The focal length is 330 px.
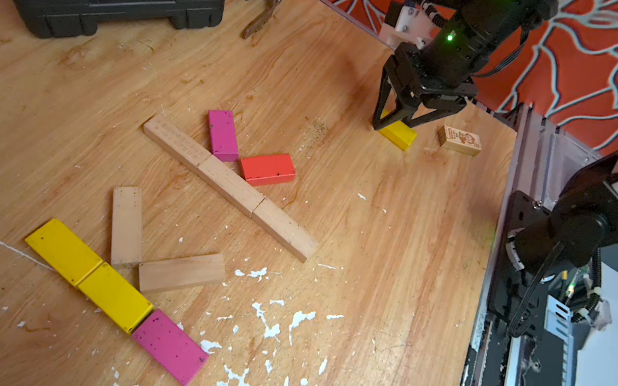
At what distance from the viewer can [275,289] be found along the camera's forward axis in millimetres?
332

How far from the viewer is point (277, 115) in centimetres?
44.9

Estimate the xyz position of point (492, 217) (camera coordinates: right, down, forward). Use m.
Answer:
(0.258, 0.035, 0.479)

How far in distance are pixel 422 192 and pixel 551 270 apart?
6.81 inches

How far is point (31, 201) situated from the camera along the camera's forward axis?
303mm

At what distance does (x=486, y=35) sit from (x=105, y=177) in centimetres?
41.4

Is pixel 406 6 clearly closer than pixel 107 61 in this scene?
No

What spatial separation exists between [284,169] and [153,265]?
0.569 ft

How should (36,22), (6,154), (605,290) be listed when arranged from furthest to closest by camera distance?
1. (605,290)
2. (36,22)
3. (6,154)

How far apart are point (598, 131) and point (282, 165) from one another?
608 mm

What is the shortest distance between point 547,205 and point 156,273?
0.563m

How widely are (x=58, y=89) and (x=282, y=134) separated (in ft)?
0.842

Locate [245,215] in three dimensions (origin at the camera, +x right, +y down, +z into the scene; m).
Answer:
(-0.070, 0.024, 0.363)

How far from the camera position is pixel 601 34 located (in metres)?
0.546

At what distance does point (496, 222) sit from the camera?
47.5 centimetres

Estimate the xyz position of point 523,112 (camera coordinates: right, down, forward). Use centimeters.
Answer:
(39.1, -13.5, 64.0)

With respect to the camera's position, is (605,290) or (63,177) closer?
(63,177)

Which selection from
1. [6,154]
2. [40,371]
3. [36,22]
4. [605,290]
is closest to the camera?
[40,371]

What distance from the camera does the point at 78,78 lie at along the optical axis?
385mm

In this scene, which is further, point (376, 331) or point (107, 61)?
point (107, 61)

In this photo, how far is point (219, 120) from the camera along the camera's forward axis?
39.8 cm

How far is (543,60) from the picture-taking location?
600 millimetres

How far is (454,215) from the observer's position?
0.458 metres
